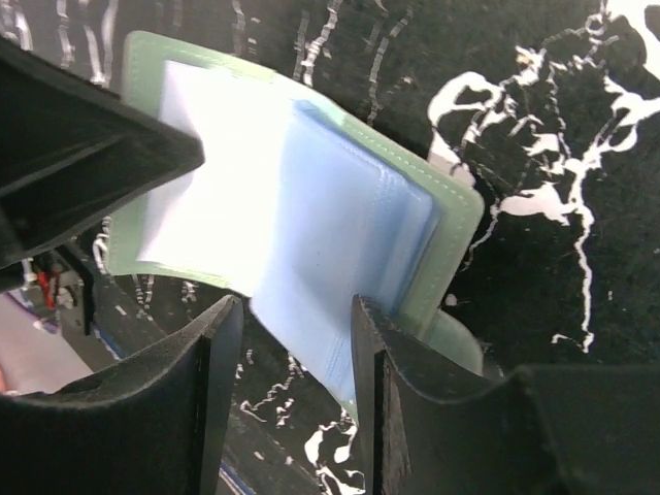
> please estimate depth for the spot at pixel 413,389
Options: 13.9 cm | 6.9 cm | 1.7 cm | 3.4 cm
6.9 cm
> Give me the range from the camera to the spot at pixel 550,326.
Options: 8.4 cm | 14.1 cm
14.1 cm
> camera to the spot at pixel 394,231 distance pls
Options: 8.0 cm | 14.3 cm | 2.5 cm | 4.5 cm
14.3 cm
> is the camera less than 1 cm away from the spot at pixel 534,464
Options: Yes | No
No
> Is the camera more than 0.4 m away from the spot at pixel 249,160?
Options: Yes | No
No
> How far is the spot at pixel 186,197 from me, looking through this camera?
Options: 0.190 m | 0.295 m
0.190 m
